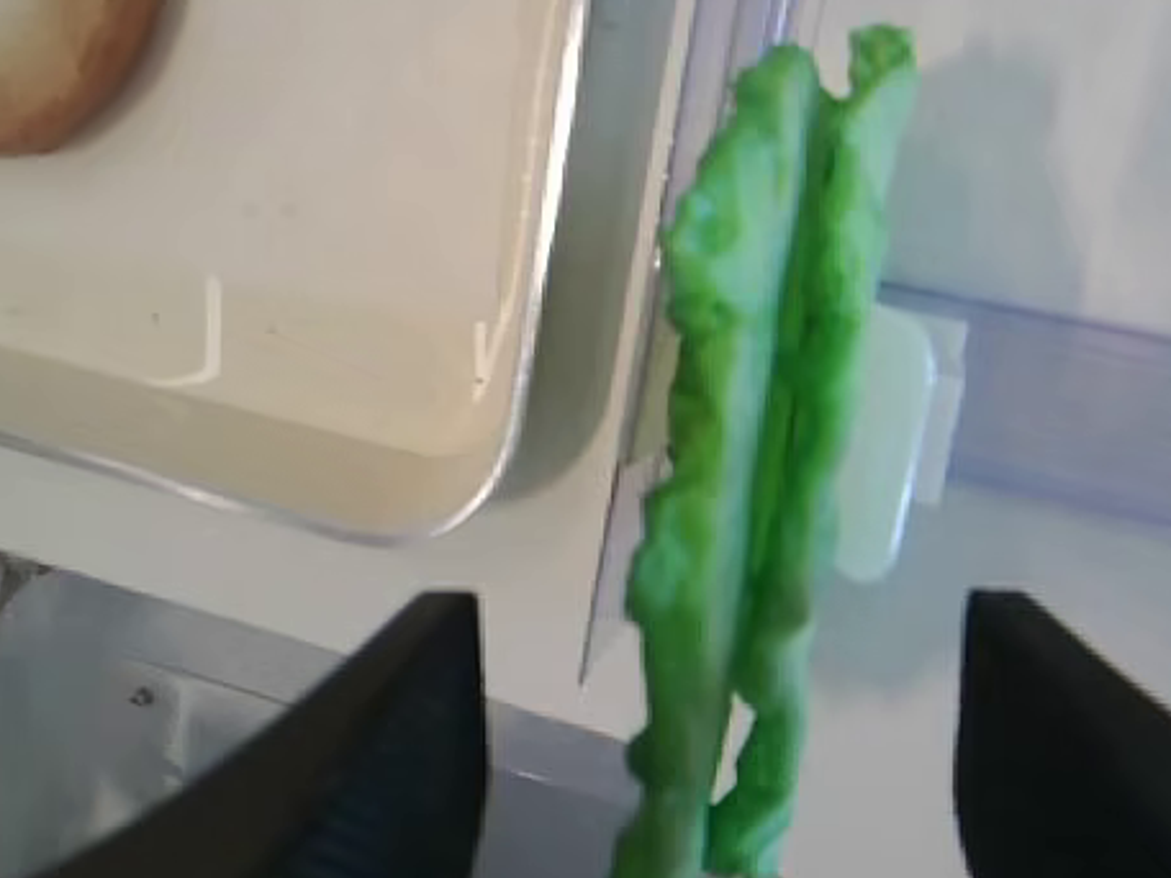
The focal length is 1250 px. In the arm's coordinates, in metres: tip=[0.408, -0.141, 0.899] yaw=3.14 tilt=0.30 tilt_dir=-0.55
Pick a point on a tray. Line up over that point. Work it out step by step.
Tray: at (258, 296)
Going straight down, the gripper lands at: (731, 747)
Error right in the picture: about -0.127 m
Error up in the picture: about 0.026 m
Picture right, in the arm's axes = (cos(yaw), sin(yaw)) = (cos(3.14), sin(3.14)) = (-1.000, 0.002)
Picture up, in the arm's axes = (-sin(yaw), cos(yaw)) = (-0.002, -1.000)
Move = error right * picture right + error up * picture up = -0.127 * (-1.000, 0.002) + 0.026 * (-0.002, -1.000) = (0.127, -0.026) m
Target = tip + move = (0.408, -0.141) + (0.127, -0.026) = (0.535, -0.167) m
Length of the move = sqrt(0.127^2 + (-0.026)^2) = 0.130 m
Lined up before moving (within 0.02 m)? 0.130 >= 0.02, so no
